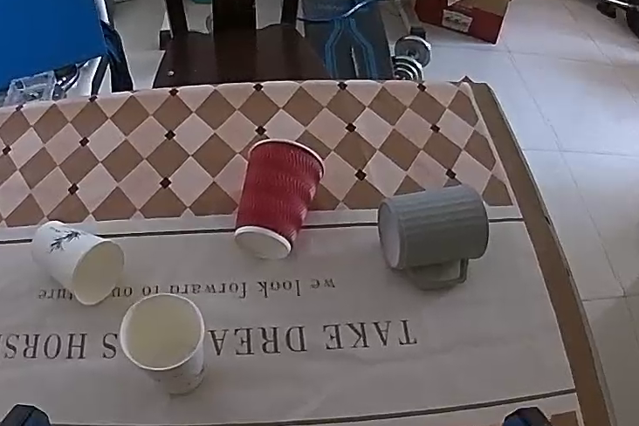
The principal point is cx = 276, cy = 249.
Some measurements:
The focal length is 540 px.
[request] Estimate where the grey mug is relative to the camera in 3D, returning x, y, z in centimetres with axes x right, y down, z forward.
[reply] (16.5, -2.5, 55.0)
